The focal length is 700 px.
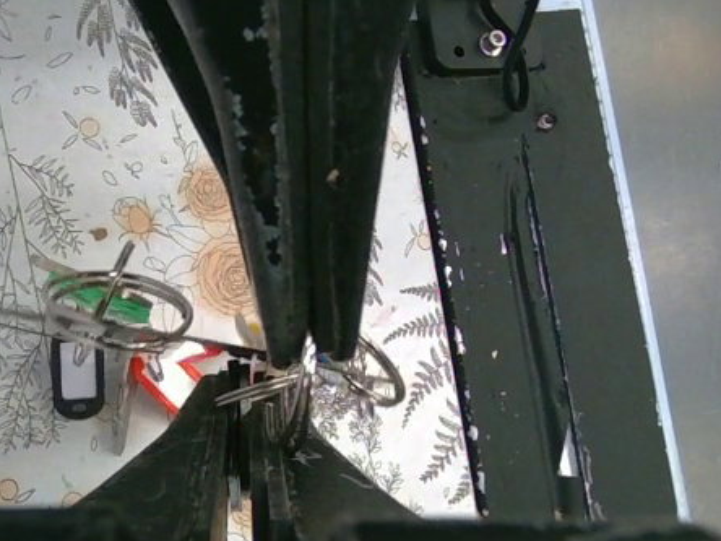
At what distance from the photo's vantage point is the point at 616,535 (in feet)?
0.112

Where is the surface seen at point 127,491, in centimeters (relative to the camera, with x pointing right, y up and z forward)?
(-2.8, -2.6, 7.9)

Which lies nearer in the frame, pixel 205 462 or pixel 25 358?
pixel 205 462

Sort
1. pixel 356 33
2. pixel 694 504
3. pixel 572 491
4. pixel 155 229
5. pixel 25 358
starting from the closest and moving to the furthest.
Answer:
pixel 356 33 → pixel 25 358 → pixel 155 229 → pixel 572 491 → pixel 694 504

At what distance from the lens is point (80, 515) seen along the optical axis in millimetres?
32

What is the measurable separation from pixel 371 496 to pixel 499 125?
1.148 feet

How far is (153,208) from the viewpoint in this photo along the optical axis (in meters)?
0.323

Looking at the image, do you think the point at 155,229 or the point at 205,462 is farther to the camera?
the point at 155,229

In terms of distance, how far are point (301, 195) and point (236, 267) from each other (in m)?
0.259

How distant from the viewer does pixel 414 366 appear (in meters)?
0.365

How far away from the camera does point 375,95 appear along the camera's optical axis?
0.247ft

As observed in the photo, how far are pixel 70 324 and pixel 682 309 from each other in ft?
1.137

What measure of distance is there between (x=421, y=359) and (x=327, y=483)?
28.4 centimetres

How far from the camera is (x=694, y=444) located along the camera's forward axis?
425mm

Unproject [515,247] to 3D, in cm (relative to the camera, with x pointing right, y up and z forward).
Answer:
(8.3, 1.2, 39.9)

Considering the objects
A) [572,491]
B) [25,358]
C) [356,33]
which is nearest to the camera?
[356,33]

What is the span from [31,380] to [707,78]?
0.439 metres

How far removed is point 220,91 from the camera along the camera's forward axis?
0.238 feet

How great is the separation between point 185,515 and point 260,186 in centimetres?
3.7

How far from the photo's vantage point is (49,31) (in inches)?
12.44

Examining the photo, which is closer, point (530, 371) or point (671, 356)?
point (530, 371)

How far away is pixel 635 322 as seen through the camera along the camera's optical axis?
422mm

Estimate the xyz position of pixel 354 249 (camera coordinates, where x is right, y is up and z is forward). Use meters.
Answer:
(-0.001, 0.002, 0.086)
